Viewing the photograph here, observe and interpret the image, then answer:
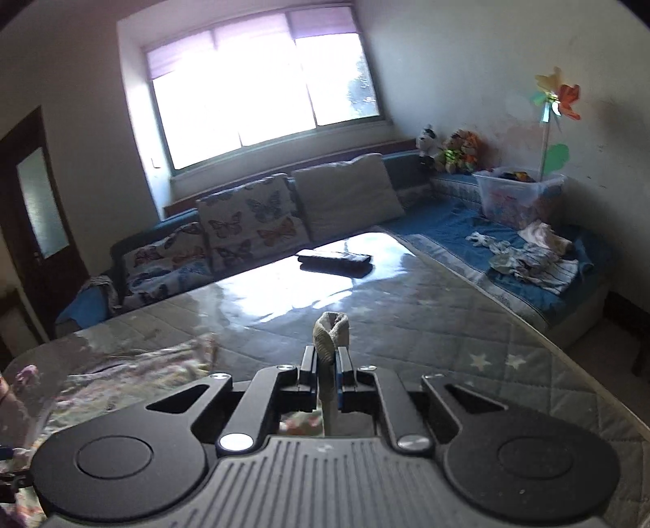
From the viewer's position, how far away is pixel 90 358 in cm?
46.0

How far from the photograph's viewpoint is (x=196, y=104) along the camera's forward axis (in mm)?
2254

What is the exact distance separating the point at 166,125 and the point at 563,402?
3086 mm

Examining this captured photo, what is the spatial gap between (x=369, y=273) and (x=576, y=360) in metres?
1.070

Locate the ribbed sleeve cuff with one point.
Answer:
(331, 331)

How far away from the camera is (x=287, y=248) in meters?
1.799

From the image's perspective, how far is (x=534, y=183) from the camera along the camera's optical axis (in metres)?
1.023

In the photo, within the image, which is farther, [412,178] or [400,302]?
[412,178]

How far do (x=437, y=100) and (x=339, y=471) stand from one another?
2.339 metres

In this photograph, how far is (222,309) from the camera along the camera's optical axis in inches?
20.49

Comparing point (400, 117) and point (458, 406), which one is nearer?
point (458, 406)

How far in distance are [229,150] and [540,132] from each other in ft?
8.096

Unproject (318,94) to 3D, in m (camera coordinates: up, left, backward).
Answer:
(1.780, 0.068, -2.482)

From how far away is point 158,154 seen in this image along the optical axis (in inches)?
82.86

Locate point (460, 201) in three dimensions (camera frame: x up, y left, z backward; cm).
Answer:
(49.7, -83.2, -168.9)

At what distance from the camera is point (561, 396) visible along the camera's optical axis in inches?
7.67

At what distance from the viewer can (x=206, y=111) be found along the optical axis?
230.9cm

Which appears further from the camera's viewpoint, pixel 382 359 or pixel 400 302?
pixel 400 302
